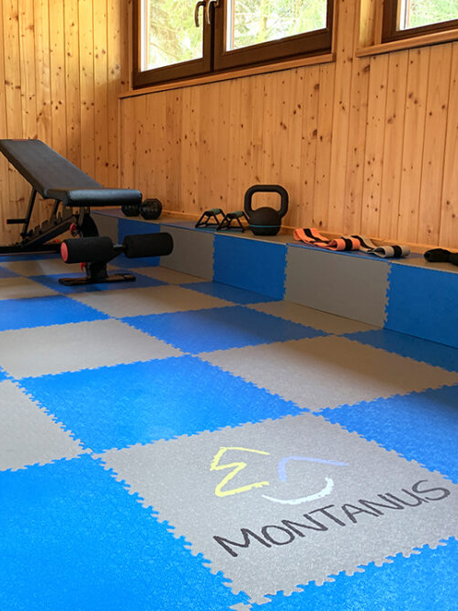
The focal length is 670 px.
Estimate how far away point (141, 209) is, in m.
5.39
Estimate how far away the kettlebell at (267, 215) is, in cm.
424.2
